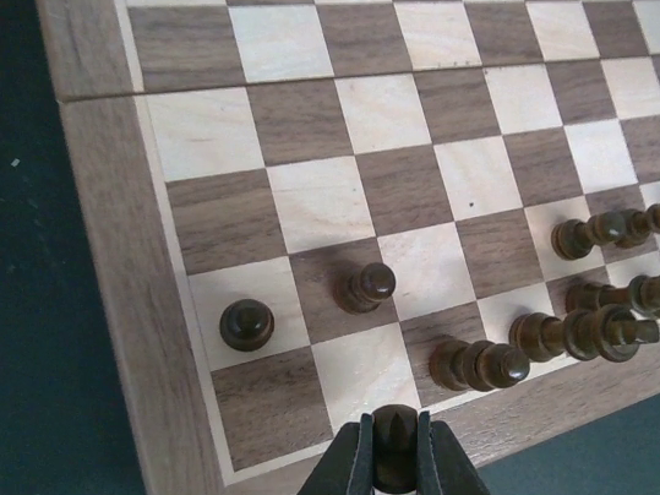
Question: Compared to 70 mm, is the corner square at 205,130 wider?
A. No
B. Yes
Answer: A

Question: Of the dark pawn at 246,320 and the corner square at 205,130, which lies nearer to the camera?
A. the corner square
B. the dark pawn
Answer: B

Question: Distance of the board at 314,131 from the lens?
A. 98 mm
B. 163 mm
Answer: B

